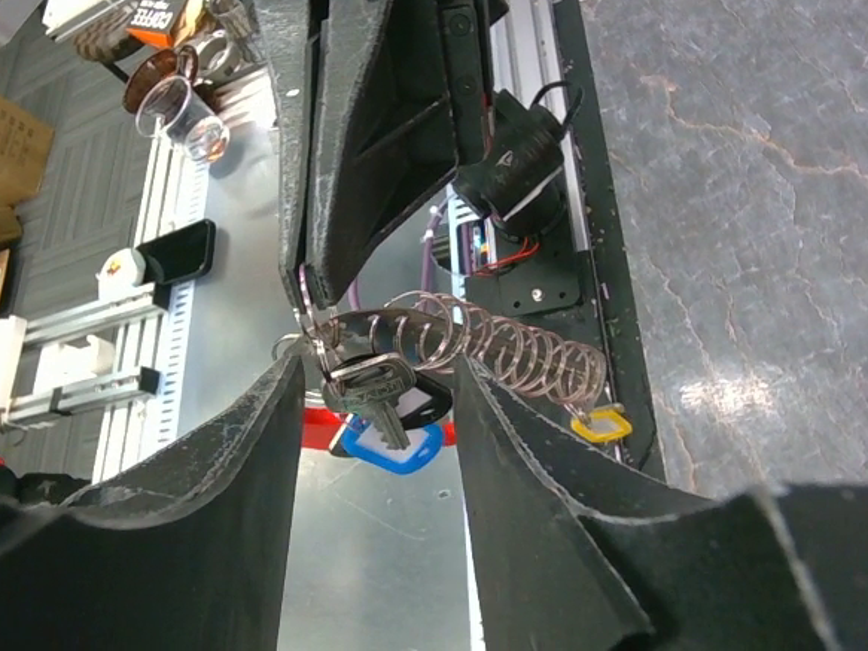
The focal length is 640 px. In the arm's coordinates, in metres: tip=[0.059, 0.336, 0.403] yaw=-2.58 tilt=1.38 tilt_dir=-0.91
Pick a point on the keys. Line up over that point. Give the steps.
Keys: at (383, 389)
Going straight down, the gripper lands at: (636, 534)
Offset right in the picture: about -0.011 m
Offset up in the picture: about 0.003 m
Picture right, in the arm's axes = (cos(yaw), sin(yaw)) = (cos(-2.58), sin(-2.58)) = (-0.846, -0.533)
Picture up, in the arm's axes = (-sin(yaw), cos(yaw)) = (0.533, -0.846)
Move = offset right * picture right + offset up * picture up = -0.011 * (-0.846, -0.533) + 0.003 * (0.533, -0.846) = (0.011, 0.003) m
Target = tip + move = (0.059, 0.336) + (0.011, 0.003) = (0.070, 0.339) m
Length of the move = sqrt(0.011^2 + 0.003^2) = 0.011 m
Lined up already (within 0.02 m)? 0.011 < 0.02, so yes
